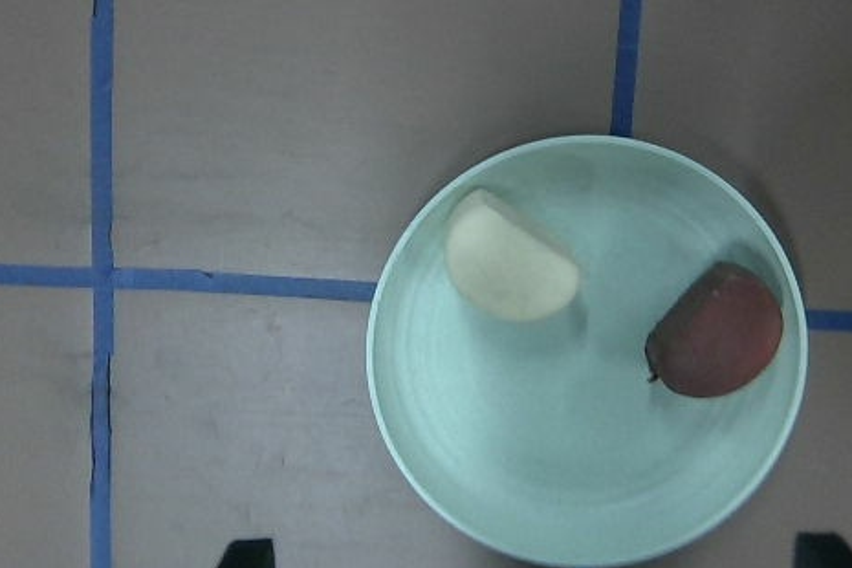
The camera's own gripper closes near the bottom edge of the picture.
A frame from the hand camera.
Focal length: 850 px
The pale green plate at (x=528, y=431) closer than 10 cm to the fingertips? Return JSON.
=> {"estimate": false}
